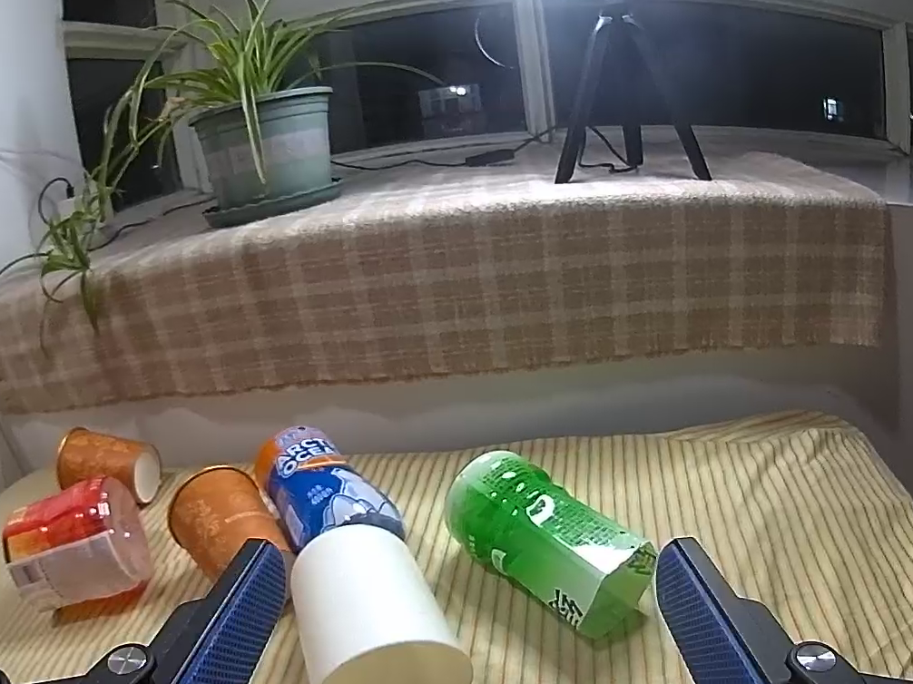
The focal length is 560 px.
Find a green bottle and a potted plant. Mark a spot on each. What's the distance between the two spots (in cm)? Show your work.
Green bottle: pixel (580, 562), depth ≈ 25.6 cm
Potted plant: pixel (272, 92), depth ≈ 42.6 cm
Gap in the image plane ≈ 42.1 cm
Depth gap = 42.6 - 25.6 = 17.0 cm
Straight-line distance = √(gap in the image plane² + depth gap²) = √(42.1² + 17.0²) = 45.4 cm
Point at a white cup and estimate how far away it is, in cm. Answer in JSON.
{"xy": [388, 669], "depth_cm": 21.0}
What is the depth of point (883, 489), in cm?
32.2
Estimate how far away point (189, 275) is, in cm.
40.6
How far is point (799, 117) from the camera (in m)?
0.969
